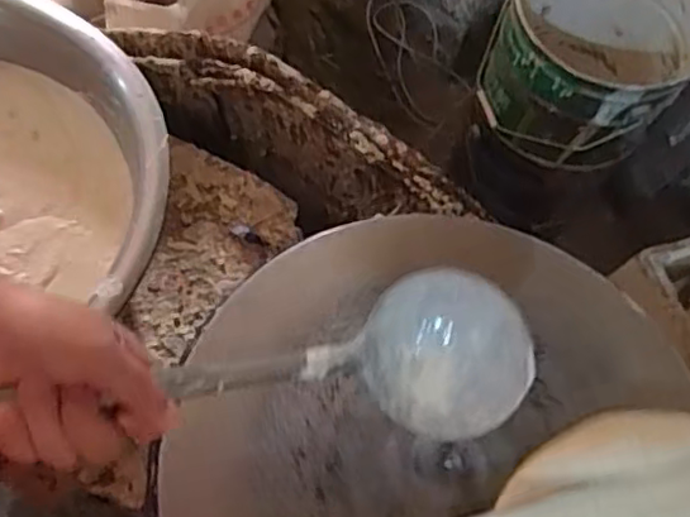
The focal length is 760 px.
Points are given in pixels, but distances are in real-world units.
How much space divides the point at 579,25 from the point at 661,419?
104.2 cm

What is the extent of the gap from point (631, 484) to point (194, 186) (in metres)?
0.580

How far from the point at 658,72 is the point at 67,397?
122.2 cm

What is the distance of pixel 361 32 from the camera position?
1493 millimetres

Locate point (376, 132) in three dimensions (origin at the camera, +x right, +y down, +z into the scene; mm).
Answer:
(34, -140, 846)

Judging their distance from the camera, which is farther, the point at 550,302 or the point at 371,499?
the point at 550,302

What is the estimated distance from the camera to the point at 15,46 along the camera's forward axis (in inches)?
33.04

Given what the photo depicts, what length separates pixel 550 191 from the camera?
154.3cm

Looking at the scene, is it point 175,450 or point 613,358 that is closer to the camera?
point 175,450

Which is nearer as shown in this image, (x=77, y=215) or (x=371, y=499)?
(x=371, y=499)

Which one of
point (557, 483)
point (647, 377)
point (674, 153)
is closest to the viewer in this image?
point (557, 483)

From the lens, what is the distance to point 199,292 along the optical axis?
845 mm

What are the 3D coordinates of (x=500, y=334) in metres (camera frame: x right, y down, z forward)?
(0.088, 0.043, 0.444)

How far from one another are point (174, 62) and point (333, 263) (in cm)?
41.8

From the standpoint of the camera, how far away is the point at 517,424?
53.8 cm

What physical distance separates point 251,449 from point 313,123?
454 mm

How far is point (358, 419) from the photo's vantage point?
1.738 ft

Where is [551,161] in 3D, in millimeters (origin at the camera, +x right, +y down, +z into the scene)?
(344, -164, 1309)

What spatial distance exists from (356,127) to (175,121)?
304 mm

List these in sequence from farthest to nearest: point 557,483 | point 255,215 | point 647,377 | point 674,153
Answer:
point 674,153 > point 255,215 > point 647,377 > point 557,483

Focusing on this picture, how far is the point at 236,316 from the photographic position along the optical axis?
57.3cm

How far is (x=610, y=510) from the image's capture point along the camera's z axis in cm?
50.9

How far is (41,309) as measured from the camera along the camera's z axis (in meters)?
0.337
